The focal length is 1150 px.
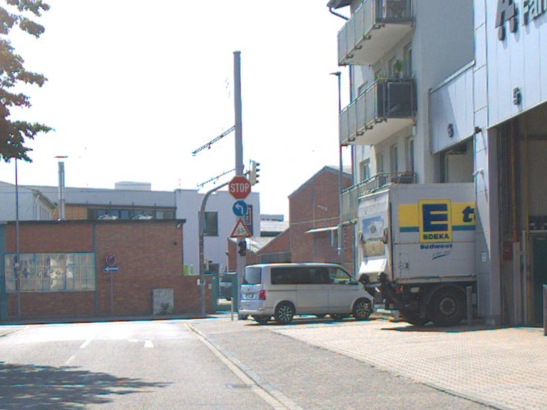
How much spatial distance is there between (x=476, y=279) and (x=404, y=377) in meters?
14.2

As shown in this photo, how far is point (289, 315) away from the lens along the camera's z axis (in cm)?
3885

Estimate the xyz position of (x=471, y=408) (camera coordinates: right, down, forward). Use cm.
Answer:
(217, 214, 1282)

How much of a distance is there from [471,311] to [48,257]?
36.6 m

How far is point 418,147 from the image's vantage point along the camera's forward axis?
35886mm

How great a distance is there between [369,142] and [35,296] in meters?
26.5

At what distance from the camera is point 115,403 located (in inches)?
578

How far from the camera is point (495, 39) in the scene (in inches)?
1142

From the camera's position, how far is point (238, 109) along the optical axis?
4434cm

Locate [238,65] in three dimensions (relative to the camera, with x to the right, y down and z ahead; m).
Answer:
(-1.37, -5.10, 44.59)

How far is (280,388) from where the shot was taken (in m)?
16.7

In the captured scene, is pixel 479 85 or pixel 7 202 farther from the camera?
pixel 7 202

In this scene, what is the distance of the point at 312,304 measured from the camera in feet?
129

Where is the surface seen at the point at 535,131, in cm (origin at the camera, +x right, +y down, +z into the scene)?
(677, -180, 3079)

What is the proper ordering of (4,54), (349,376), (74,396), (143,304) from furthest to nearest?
(143,304)
(4,54)
(349,376)
(74,396)

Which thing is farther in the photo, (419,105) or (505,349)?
(419,105)

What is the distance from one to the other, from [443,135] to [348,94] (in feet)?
41.6

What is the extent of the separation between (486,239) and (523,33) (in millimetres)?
5367

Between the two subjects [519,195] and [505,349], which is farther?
[519,195]

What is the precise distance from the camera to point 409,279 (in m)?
30.6

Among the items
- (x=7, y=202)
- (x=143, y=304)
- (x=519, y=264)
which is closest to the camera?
(x=519, y=264)

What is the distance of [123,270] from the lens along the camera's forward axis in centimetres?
6337

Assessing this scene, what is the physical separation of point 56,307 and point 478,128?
36659mm
